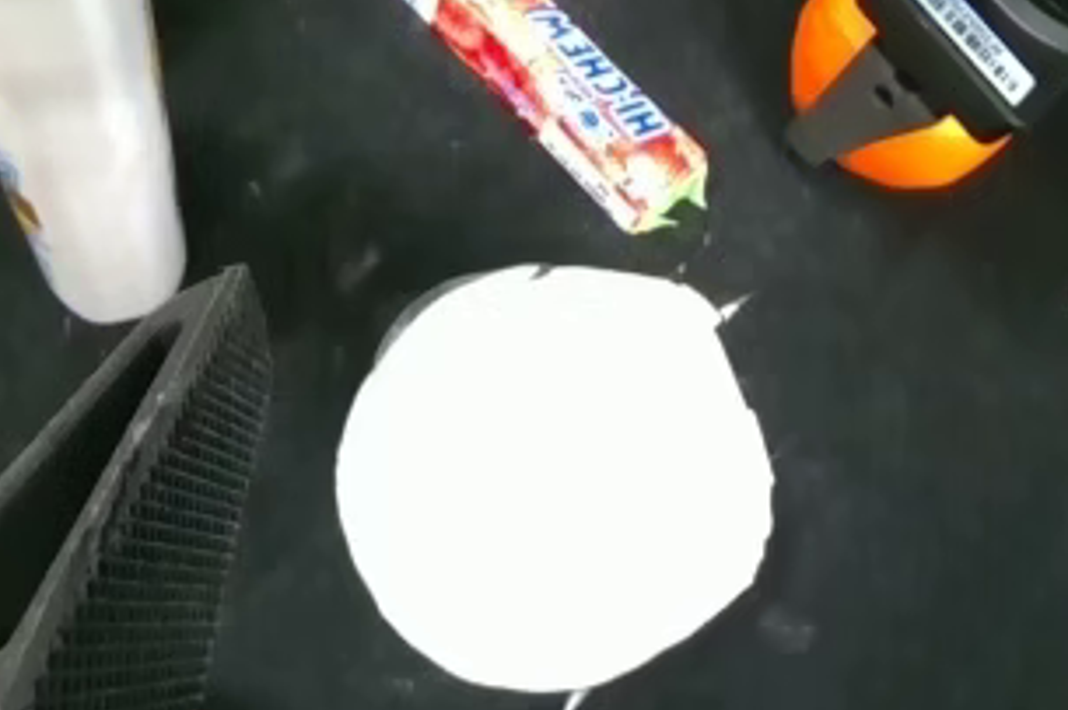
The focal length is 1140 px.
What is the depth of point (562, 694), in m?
0.279
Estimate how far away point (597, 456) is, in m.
0.271
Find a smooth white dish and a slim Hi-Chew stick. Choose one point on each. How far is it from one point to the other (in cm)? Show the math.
Smooth white dish: at (555, 473), depth ≈ 26.9 cm
Slim Hi-Chew stick: at (526, 47), depth ≈ 32.0 cm
Offset in the image plane ≈ 11.4 cm
Depth offset = 32.0 − 26.9 = 5.1 cm
Straight-line distance = √(offset in the image plane² + depth offset²) = √(11.4² + 5.1²) = 12.5 cm
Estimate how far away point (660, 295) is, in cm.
28.3
